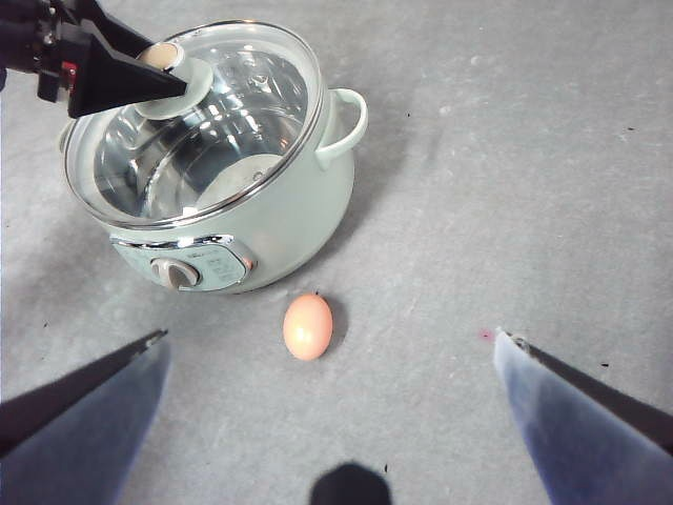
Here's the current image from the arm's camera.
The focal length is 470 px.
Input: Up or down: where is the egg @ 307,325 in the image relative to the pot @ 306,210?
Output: Down.
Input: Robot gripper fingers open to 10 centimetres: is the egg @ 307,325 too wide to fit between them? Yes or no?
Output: No.
